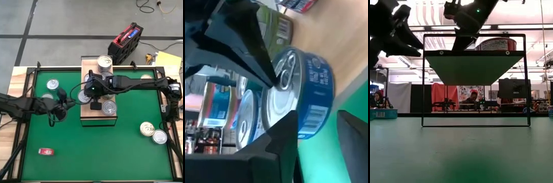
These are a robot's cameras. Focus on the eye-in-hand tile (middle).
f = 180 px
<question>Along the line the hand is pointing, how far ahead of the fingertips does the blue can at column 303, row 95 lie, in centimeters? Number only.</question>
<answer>3.1</answer>
